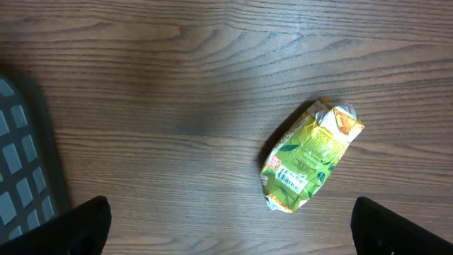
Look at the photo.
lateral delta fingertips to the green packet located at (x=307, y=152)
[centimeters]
It comes to 8.5 cm right.
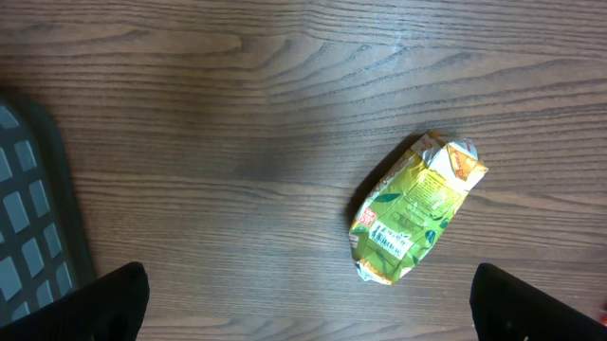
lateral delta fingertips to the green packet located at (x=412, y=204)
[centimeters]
It comes to 8.5 cm right.
